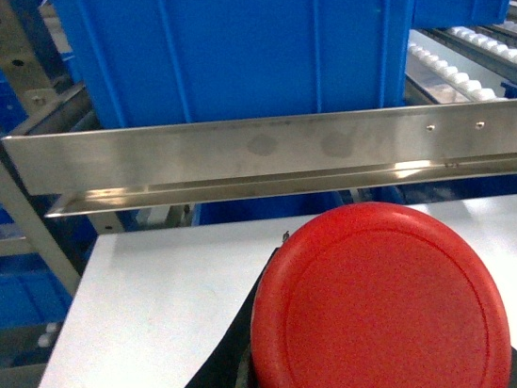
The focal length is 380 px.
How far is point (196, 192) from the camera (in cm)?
42.6
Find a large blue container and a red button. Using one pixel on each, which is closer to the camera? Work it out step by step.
Large blue container: at (235, 35), depth ~ 34.7 cm
Red button: at (378, 303), depth ~ 6.3 cm
Comparison: 6.3 < 34.7
Closer: red button
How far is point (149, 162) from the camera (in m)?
0.398
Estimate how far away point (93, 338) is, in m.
0.404
